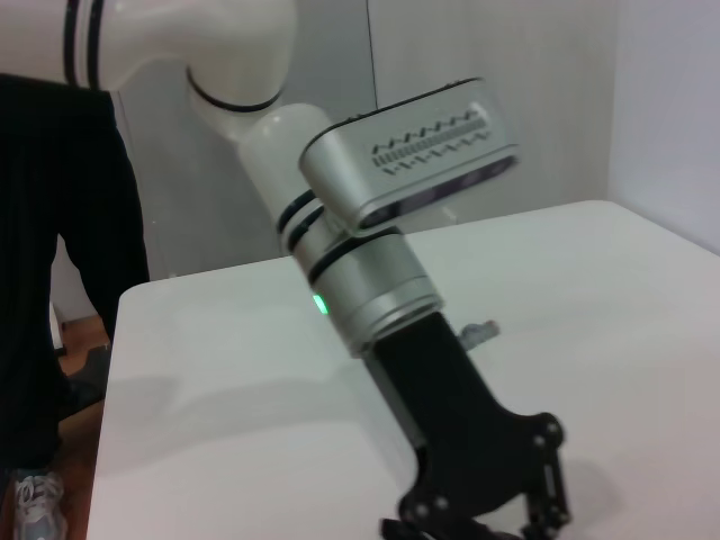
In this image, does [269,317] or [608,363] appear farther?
[269,317]

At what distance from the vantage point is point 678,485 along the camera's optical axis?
1.370 ft

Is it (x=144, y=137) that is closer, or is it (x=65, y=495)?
(x=65, y=495)

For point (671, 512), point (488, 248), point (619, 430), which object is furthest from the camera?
point (488, 248)

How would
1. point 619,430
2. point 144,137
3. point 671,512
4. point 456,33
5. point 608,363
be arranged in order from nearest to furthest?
1. point 671,512
2. point 619,430
3. point 608,363
4. point 456,33
5. point 144,137

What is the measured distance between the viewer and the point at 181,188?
1.939m

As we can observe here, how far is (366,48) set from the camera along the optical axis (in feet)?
6.330

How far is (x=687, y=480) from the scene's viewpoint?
1.377ft

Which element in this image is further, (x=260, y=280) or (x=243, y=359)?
(x=260, y=280)

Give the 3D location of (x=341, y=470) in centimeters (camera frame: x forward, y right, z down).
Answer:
(45.1, -1.7, 13.1)

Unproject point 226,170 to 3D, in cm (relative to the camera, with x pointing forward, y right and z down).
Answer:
(195.4, -40.3, -29.1)

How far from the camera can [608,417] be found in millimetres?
479

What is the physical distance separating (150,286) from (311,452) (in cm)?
33.8

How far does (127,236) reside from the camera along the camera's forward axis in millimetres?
1442

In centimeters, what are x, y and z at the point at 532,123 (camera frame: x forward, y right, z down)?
(122.7, 29.6, -26.7)

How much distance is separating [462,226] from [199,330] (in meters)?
0.334

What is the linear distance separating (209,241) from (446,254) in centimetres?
141.4

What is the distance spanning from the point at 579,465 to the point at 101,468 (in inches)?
12.57

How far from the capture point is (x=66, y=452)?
1637 mm

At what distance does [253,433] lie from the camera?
0.492 m

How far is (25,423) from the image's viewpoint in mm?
1463

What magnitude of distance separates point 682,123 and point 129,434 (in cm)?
60.5

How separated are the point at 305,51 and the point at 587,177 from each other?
41.71 inches
